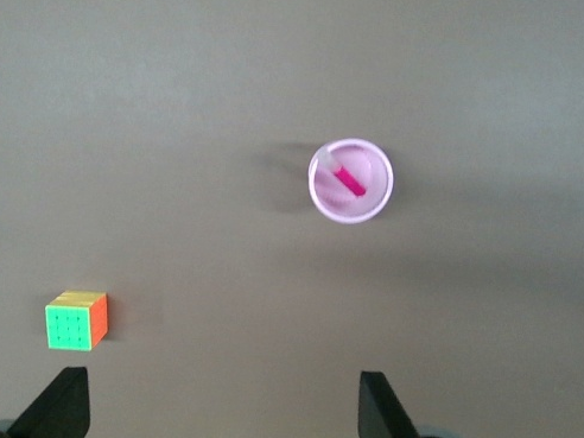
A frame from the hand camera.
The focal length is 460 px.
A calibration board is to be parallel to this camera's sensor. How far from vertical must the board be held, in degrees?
79°

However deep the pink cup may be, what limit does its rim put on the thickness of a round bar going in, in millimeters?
83 mm

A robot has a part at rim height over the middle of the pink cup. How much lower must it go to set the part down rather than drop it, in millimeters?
88 mm

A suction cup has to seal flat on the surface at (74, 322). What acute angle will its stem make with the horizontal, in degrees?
89°

